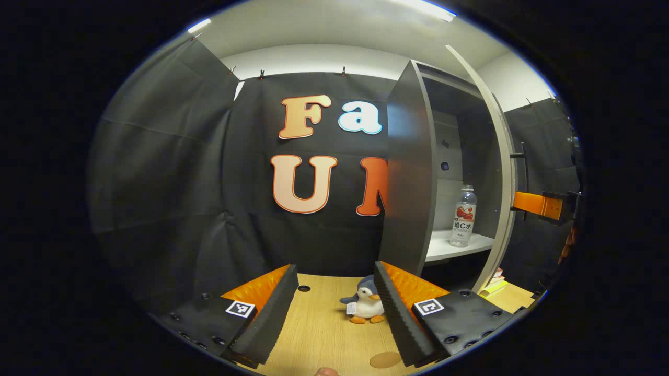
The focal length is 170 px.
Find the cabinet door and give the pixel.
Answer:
(506, 172)

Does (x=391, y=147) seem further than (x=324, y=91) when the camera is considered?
No

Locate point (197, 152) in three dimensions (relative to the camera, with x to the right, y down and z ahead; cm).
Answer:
(-62.2, -19.3, 56.6)

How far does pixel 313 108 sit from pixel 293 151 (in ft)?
0.963

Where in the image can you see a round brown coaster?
(385,359)

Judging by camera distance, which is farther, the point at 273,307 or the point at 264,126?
the point at 264,126

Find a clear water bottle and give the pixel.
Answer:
[463, 216]

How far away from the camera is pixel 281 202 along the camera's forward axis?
768mm

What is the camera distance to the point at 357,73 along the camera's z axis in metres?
0.825

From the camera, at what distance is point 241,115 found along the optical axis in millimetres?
758

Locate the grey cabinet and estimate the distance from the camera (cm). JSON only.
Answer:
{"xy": [410, 177], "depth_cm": 44.5}

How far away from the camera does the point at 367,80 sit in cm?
82.2

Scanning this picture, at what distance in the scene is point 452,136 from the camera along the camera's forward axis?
0.584 m

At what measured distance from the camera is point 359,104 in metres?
0.802

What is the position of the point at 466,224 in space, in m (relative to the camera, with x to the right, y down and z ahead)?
(0.375, 0.110, 0.348)

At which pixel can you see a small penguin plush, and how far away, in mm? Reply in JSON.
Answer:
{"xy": [365, 305], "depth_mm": 389}

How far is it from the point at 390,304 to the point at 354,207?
67.9 cm

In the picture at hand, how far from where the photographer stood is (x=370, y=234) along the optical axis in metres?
0.753

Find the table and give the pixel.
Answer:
[324,334]

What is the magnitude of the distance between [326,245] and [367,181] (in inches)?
15.59

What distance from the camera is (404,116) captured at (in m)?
0.471

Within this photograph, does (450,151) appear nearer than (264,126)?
Yes

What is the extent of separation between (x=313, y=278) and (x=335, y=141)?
78.9 cm
